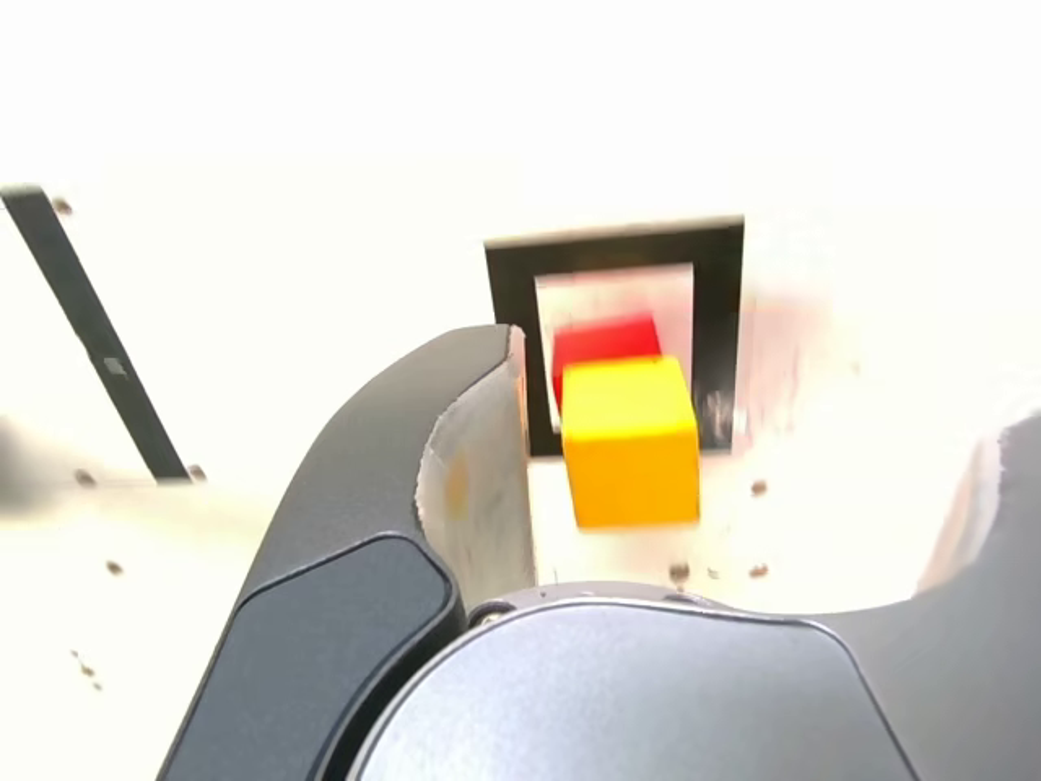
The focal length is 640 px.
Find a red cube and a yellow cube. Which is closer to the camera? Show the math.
Red cube: at (623, 337), depth: about 24.9 cm
Yellow cube: at (627, 415), depth: about 20.1 cm
Depths: 20.1 < 24.9
Closer: yellow cube
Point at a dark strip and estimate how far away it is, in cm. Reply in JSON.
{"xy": [30, 210], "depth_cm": 25.4}
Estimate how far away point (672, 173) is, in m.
0.226
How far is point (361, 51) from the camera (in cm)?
21.5
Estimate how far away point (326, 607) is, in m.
0.066
